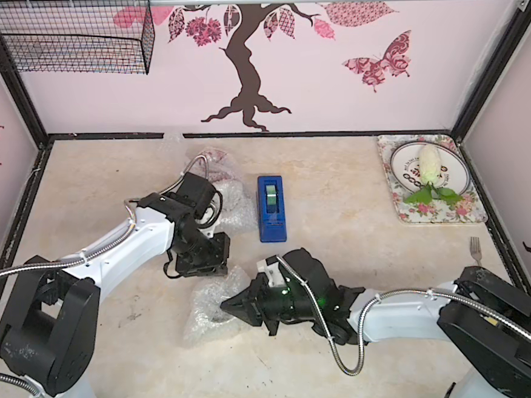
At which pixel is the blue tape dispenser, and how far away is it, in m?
(273, 212), 1.001 m
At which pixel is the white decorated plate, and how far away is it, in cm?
(454, 172), 113.1 cm
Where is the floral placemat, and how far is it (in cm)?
(432, 182), 108.7 cm
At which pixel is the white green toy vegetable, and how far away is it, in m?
(429, 155), 1.126 m
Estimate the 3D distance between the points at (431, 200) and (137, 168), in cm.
74.6
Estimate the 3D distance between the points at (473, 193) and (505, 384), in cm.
70.9
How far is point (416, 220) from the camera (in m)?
1.047
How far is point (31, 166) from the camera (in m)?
1.227
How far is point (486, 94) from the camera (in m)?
1.138
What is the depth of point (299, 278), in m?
0.679
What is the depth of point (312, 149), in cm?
120.6
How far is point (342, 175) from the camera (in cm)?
113.9
